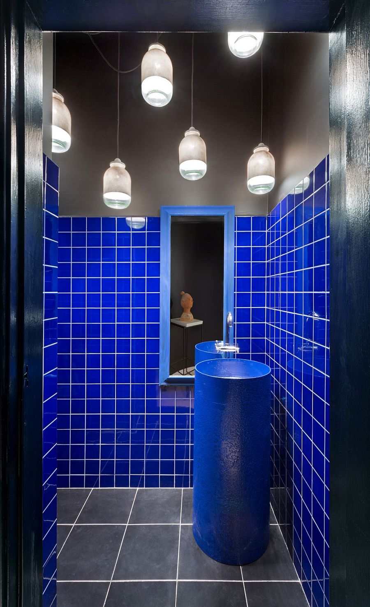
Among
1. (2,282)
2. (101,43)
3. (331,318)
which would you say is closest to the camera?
(2,282)

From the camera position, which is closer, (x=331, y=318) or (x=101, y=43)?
(x=331, y=318)

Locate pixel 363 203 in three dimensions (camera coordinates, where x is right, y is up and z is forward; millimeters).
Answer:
(355, 200, 593)

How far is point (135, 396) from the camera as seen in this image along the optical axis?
240cm

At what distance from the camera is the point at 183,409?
94.2 inches

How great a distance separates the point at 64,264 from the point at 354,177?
7.17 feet

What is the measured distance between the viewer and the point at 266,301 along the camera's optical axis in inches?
93.4

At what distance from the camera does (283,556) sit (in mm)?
1713

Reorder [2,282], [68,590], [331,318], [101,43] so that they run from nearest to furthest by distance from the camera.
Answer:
1. [2,282]
2. [331,318]
3. [68,590]
4. [101,43]

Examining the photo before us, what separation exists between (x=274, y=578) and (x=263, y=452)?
2.06 ft

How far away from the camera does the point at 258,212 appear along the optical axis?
239 centimetres

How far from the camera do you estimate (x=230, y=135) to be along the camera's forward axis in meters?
2.39

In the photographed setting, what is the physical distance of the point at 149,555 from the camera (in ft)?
5.65

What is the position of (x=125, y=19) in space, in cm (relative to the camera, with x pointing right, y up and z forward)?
(-14, 67, 70)

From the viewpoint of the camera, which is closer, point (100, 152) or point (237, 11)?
point (237, 11)

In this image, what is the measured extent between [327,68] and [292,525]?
231 centimetres

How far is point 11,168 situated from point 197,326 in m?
1.98

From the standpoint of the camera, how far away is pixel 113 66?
2.38 m

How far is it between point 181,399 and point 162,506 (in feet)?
2.46

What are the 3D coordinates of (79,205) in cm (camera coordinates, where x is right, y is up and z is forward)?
(-84, 79, 239)

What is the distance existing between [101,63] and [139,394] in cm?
267

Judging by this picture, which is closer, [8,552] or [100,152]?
[8,552]

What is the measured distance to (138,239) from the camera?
2379 mm
